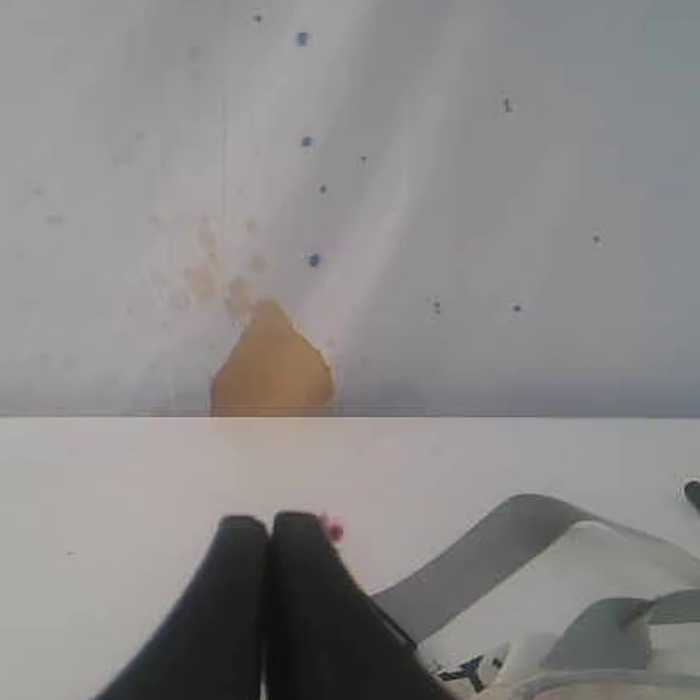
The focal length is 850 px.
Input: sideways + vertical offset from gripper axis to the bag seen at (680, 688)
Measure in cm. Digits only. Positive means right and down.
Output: [14.5, 14.7]
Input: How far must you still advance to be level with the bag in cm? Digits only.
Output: 13.7
